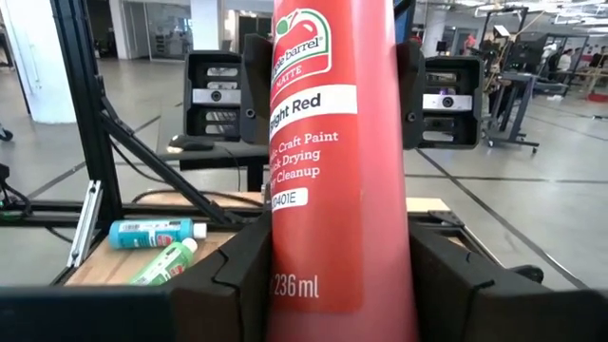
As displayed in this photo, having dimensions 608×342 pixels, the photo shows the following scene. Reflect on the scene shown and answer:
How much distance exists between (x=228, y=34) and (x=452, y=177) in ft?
14.19

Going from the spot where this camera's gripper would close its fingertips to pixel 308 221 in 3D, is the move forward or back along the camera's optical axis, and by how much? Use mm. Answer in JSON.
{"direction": "back", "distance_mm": 26}

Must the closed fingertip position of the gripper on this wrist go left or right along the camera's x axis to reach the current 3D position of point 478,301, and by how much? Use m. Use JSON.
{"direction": "right", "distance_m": 0.022}

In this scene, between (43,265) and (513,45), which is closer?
(43,265)

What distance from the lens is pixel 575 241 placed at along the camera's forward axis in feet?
7.50

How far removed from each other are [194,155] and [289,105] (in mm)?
803

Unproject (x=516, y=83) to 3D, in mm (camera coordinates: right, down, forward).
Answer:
(2850, -1200, 4104)

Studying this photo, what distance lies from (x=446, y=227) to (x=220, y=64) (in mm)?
628

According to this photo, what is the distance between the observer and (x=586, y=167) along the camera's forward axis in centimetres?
374.6

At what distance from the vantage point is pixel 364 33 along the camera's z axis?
0.10 metres

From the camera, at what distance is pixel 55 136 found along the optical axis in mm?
3320

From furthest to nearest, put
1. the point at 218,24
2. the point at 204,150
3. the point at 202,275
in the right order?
the point at 218,24 → the point at 204,150 → the point at 202,275

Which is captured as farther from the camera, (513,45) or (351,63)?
(513,45)

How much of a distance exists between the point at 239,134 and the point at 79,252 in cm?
49.6

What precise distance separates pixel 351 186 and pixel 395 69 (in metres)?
0.05

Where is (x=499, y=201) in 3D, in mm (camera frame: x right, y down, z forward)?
(1796, 269, 2817)

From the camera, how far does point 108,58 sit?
5832mm

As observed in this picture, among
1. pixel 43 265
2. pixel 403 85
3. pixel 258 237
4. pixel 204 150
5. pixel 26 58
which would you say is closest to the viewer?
pixel 258 237

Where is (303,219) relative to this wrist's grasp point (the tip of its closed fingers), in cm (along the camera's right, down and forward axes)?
(-1.1, -0.6, -2.6)

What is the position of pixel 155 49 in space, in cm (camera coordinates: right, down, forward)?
(-272.0, -224.9, 562.0)

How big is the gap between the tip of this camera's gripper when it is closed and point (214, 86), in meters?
0.14

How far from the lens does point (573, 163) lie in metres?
3.86

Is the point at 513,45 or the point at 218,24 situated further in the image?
the point at 218,24

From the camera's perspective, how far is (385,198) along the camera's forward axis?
0.09 meters

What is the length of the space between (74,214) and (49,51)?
3867mm

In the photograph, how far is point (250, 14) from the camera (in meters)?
5.15

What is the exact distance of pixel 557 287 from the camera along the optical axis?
1.83m
